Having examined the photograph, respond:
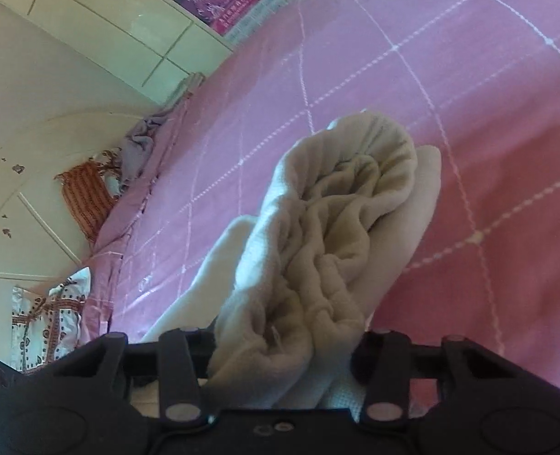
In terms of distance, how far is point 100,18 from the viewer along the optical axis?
1455 millimetres

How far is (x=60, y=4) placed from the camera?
1.332 metres

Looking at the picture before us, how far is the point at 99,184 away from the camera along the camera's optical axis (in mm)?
1229

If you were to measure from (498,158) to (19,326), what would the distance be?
1.243 m

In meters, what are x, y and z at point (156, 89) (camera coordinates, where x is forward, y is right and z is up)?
(1.872, -0.753, 0.841)

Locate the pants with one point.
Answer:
(330, 222)

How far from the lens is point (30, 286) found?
967mm

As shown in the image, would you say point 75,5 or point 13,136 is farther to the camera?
point 75,5

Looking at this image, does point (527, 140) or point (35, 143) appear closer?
point (527, 140)

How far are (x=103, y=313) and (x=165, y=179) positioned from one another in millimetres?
416

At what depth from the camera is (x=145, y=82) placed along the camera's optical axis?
1832 millimetres

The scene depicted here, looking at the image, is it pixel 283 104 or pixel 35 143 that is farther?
pixel 35 143

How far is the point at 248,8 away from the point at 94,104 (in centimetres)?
94.6

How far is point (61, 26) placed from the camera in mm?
1441

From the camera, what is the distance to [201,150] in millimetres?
786

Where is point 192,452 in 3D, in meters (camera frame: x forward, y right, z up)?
(0.046, -0.015, -0.037)

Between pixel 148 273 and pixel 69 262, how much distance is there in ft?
2.211

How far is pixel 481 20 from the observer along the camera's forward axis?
28.6 centimetres
